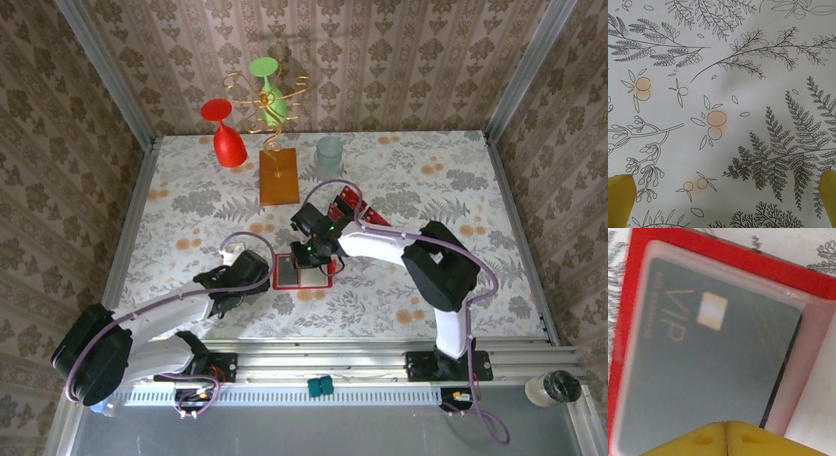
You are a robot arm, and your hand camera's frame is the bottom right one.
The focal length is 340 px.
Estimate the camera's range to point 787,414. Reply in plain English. 112 mm, roughly.
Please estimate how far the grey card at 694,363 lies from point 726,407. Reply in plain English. Roughly 18 mm.
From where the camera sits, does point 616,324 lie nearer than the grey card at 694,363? no
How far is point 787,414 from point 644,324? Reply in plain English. About 59 mm, straight-line.
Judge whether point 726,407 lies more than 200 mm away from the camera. no
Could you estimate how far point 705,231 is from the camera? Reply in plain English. The camera is 113 mm from point 705,231.
